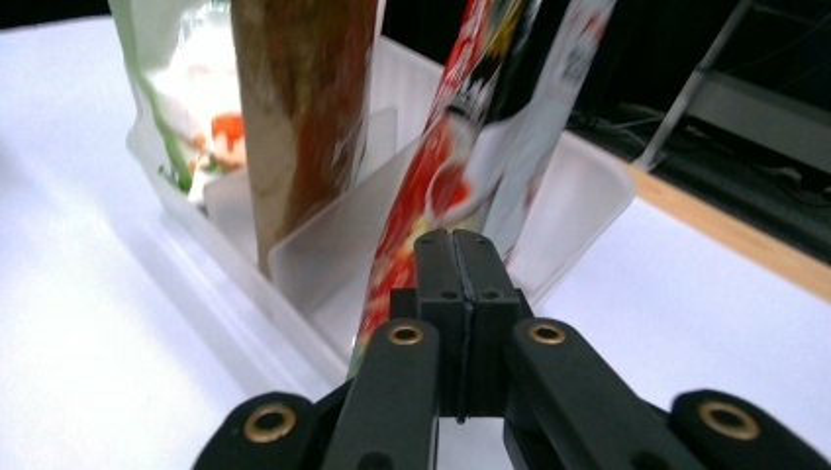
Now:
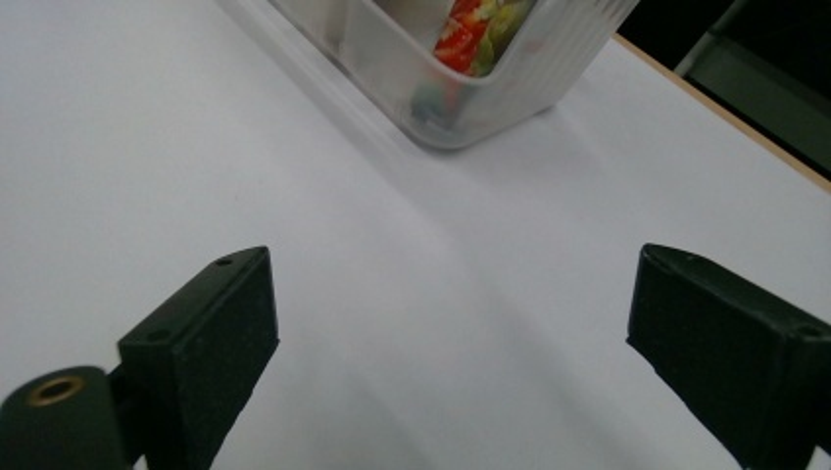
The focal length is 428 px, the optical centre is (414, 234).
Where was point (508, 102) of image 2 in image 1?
hidden
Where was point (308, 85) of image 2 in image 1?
[244, 365]
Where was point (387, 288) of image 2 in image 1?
out of view
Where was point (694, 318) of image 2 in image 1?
on the gripper
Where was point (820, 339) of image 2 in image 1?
on the gripper
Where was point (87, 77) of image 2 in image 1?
out of view
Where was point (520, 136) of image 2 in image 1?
hidden
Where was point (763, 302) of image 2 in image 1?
on the gripper
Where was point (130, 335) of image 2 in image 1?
on the gripper
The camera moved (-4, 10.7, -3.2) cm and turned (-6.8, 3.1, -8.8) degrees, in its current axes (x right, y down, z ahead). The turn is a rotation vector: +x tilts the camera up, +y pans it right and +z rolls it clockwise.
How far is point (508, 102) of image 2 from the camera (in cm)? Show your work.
Same point in image 1: hidden, so can't triangulate
Depth ≈ 21.9 cm
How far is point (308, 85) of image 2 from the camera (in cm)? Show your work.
Same point in image 1: (244, 365)
Lens distortion: small
Without the rotation = (244, 365) rotated by (6.8, -3.1, 8.8) degrees = (207, 285)
Disparity in y = 285 − 85 = 200 px
Pixels from centre = 285 − 234 = 51 px
Depth = (focal length × move down − pixels from centre × move ahead) / disparity = (428 × 10.7 − 51 × (-3.2)) / 200 = (4579.6 − (-163.2)) / 200 = 4742.8 / 200 = 23.7 cm
